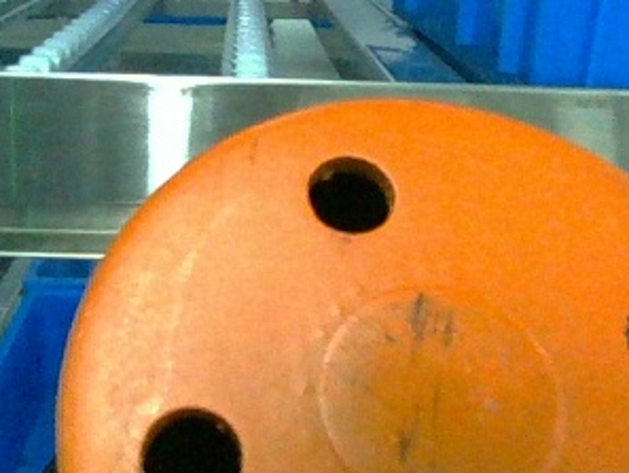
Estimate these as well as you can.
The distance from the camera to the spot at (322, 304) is 7.5 centimetres.
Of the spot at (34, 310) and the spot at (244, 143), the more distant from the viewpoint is the spot at (34, 310).
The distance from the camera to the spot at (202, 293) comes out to 7.5 centimetres.
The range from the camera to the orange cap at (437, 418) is 7.2 centimetres.
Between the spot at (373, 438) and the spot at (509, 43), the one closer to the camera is the spot at (373, 438).
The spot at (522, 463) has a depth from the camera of 7.2 centimetres.
